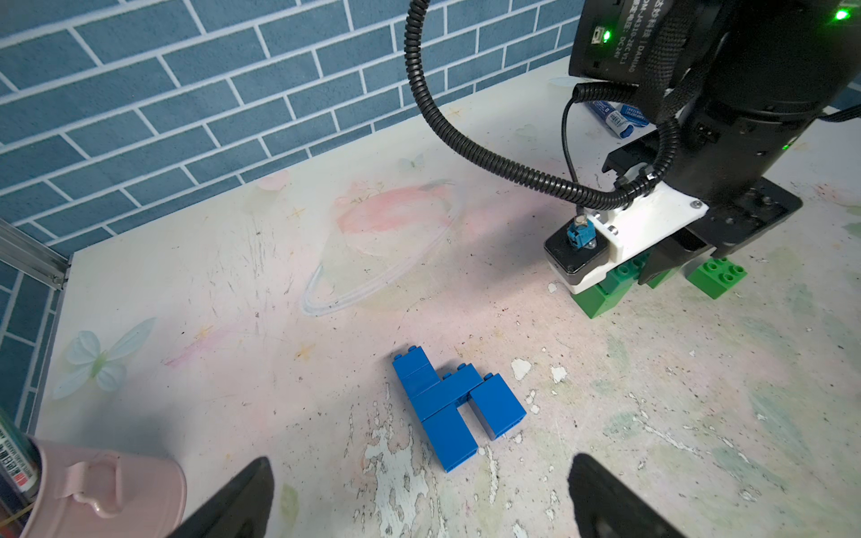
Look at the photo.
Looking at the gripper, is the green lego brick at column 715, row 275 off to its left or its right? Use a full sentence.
For alignment with the green lego brick at column 715, row 275, the direction of travel is right.
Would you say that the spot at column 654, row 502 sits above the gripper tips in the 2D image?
No.
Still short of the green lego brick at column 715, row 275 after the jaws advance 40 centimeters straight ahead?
no
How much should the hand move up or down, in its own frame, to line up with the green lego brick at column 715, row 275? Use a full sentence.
The up/down offset of the green lego brick at column 715, row 275 from the tool axis, in the end effector's frame, is 3.9 centimeters down.
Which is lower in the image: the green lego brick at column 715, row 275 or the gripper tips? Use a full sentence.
In the image, the gripper tips appear lower than the green lego brick at column 715, row 275.
